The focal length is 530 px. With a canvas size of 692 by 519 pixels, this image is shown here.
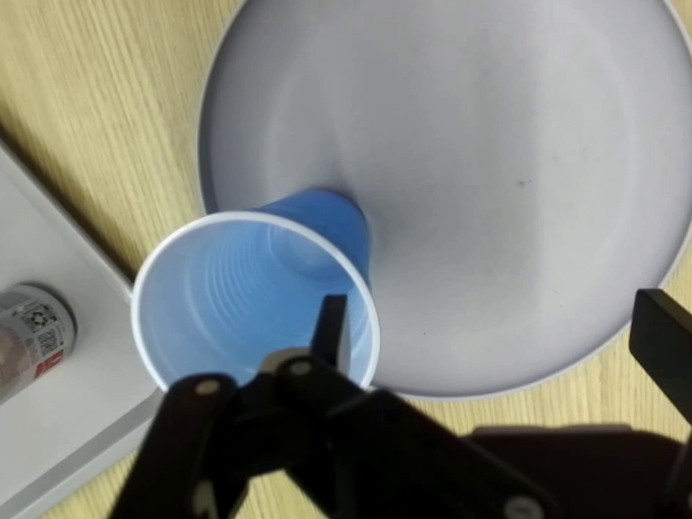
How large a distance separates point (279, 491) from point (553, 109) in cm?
30.1

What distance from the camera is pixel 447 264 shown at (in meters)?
0.30

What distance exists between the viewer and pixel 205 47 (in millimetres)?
289

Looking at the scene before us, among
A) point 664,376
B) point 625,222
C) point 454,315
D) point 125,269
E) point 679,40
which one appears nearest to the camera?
point 664,376

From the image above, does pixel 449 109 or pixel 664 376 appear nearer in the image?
pixel 664 376

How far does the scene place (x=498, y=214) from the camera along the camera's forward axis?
28.6 cm

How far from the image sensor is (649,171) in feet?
0.86

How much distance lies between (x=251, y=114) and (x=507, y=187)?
5.70 inches

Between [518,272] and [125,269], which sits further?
[125,269]

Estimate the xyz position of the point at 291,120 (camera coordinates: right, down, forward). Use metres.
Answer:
(-0.029, -0.076, 0.289)

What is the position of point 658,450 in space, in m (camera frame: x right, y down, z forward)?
(0.052, 0.032, 0.084)

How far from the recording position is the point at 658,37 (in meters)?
0.24

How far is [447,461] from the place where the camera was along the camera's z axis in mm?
78

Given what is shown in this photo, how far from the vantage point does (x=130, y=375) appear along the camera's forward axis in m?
0.35

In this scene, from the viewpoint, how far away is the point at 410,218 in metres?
0.29

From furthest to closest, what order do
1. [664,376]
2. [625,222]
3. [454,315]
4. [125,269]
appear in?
[125,269] → [454,315] → [625,222] → [664,376]

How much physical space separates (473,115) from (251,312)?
0.15 meters

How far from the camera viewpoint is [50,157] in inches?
12.69

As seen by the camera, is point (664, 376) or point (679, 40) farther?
point (679, 40)

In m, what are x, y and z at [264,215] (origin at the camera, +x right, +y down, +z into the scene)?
(-0.027, -0.015, 0.181)

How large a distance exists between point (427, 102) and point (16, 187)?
0.803ft

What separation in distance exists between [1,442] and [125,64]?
0.906 ft

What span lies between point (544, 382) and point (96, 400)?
28.9cm
